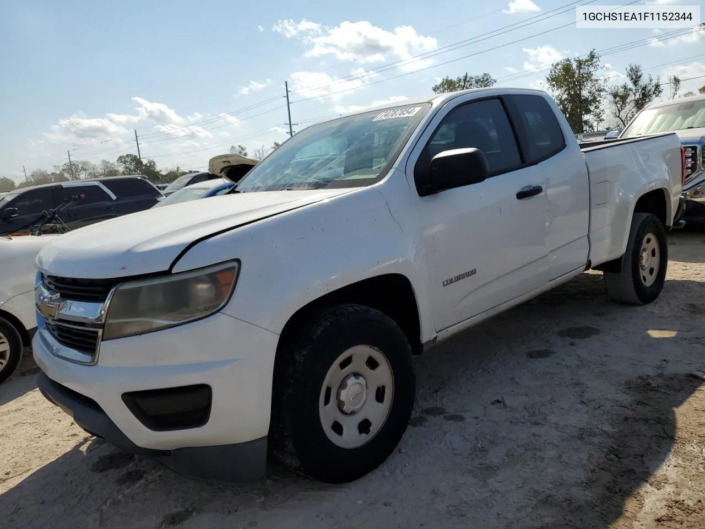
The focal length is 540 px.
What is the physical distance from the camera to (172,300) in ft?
6.66

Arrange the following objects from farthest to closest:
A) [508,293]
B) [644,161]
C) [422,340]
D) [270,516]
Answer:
[644,161]
[508,293]
[422,340]
[270,516]

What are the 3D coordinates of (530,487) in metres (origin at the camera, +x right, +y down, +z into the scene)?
(0.79, 0.99, 2.38)

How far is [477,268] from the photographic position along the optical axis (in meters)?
3.04

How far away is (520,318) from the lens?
4754 millimetres

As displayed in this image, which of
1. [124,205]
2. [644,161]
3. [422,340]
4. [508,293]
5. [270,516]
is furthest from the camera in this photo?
[124,205]

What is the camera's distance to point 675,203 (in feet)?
16.1

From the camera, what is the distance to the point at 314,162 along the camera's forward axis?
327 centimetres

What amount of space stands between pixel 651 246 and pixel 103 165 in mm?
75008

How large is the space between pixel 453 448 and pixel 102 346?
1.75 metres

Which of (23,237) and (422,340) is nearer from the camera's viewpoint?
(422,340)

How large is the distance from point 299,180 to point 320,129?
71 centimetres

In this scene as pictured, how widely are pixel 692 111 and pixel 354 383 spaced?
8456 millimetres

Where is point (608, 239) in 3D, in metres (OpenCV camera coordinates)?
(1.98, -0.19, 4.15)

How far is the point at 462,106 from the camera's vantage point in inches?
129

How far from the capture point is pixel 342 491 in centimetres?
247

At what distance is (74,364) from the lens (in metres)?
2.20

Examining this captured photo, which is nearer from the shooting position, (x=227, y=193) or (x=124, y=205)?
(x=227, y=193)

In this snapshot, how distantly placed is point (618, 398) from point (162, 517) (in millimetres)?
2535

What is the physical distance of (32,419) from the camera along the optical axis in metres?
3.71

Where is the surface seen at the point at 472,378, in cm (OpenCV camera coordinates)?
(81, 77, 361)

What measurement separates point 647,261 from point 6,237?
5.67 m

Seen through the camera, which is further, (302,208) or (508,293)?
(508,293)
